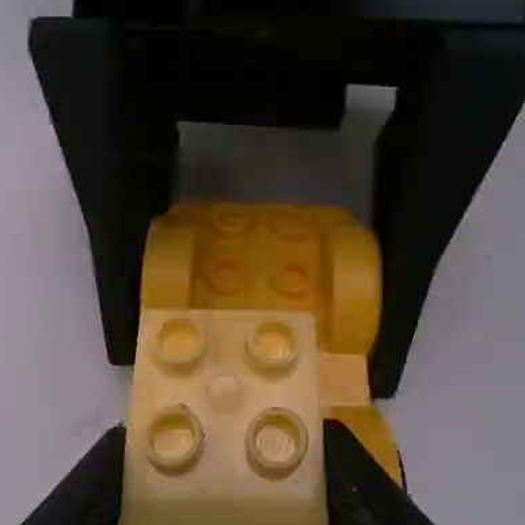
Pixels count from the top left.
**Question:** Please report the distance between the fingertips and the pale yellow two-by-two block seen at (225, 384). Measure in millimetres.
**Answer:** Estimated at 15 millimetres.

